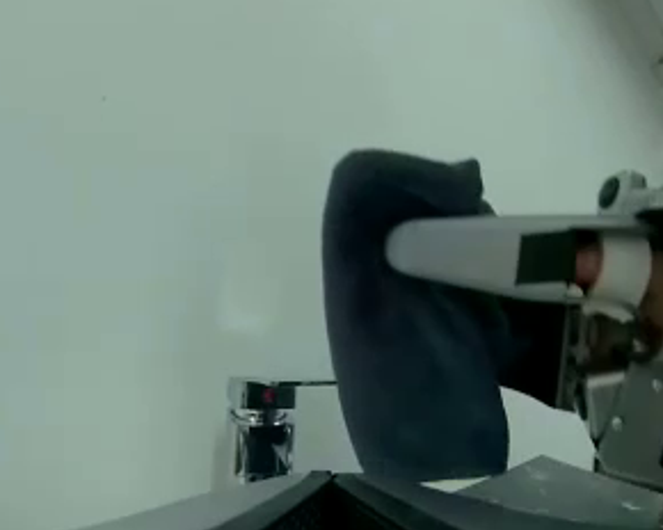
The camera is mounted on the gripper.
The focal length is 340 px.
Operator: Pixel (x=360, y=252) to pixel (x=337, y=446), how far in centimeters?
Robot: Roughly 24.2 centimetres.
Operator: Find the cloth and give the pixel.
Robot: (x=410, y=332)
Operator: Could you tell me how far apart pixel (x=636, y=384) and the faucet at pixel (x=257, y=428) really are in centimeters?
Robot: Roughly 19.5 centimetres.
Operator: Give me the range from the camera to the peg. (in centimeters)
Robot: Peg not visible.
